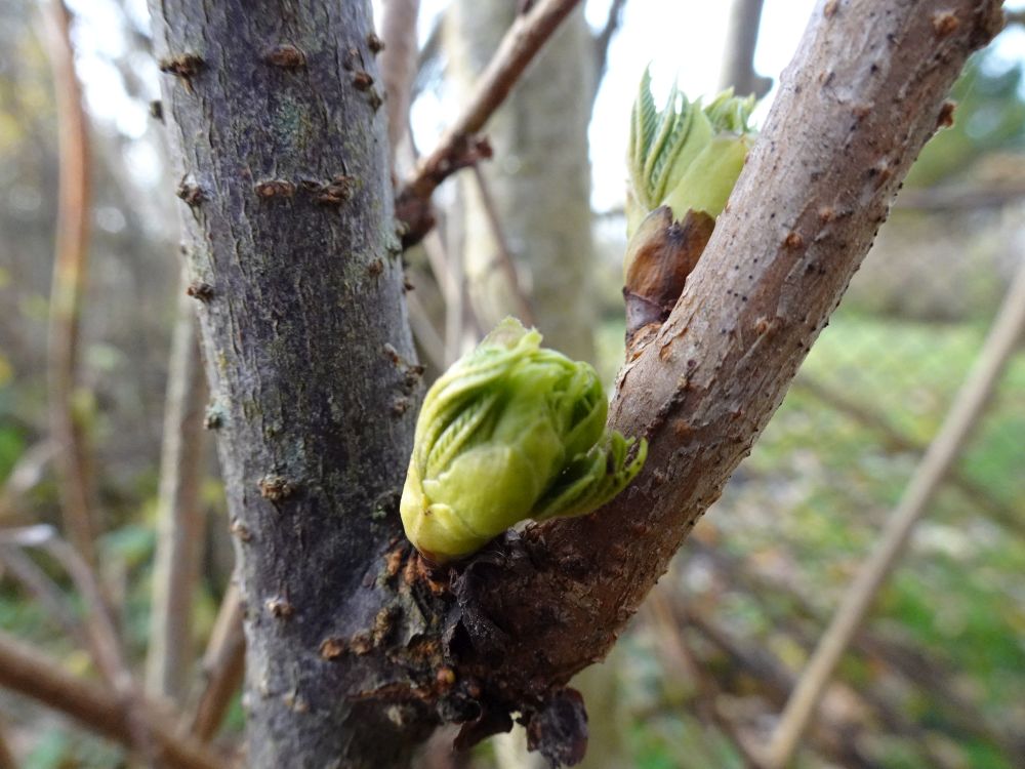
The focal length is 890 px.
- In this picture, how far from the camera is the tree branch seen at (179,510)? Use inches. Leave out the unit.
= 11.2
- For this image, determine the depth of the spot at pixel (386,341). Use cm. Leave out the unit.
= 13.6
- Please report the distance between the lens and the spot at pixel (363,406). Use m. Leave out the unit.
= 0.134
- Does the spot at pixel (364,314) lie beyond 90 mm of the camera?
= yes
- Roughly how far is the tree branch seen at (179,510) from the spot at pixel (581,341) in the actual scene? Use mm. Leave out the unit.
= 149
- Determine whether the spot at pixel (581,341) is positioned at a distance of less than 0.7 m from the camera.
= yes
